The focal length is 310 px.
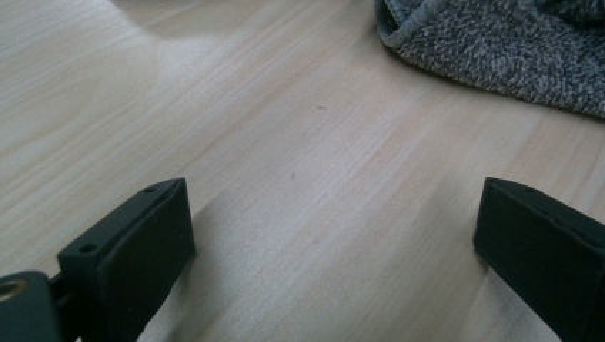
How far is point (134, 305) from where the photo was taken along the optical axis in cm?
6.4

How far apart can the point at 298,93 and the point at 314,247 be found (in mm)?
64

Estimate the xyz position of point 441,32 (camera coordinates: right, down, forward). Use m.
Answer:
(0.057, -0.057, 0.127)

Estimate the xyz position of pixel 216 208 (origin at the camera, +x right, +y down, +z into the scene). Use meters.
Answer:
(-0.030, 0.013, 0.106)

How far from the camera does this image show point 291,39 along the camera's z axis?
5.70 inches

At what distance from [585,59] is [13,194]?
22.7cm

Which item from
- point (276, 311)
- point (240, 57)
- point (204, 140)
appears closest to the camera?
point (276, 311)

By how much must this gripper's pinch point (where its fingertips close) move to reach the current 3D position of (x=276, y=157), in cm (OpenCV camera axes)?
(-2.0, -1.3, 0.2)

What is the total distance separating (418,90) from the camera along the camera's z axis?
132 millimetres

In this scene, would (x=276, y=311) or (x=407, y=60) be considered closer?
(x=276, y=311)

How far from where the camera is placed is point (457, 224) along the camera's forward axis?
105mm

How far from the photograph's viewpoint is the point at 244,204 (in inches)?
4.23

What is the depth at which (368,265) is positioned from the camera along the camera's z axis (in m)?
0.098

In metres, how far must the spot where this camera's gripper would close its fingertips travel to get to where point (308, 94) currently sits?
0.043

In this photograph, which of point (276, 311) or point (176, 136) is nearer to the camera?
point (276, 311)

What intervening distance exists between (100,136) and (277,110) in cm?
6.9

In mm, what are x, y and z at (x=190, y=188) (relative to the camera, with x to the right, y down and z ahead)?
(-40, 6, 110)

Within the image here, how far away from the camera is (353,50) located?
142mm

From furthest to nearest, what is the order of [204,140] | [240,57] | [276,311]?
1. [240,57]
2. [204,140]
3. [276,311]

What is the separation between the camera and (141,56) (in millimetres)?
138

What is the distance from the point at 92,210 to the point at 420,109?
129mm

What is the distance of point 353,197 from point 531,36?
105 millimetres

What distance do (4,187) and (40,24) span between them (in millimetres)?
87

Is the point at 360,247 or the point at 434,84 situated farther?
the point at 434,84

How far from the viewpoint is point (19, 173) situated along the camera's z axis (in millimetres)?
111

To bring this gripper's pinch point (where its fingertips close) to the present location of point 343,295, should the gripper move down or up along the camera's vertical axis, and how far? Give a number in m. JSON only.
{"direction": "down", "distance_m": 0.031}

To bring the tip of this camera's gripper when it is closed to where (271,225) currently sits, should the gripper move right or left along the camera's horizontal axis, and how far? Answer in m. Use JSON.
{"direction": "left", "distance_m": 0.020}
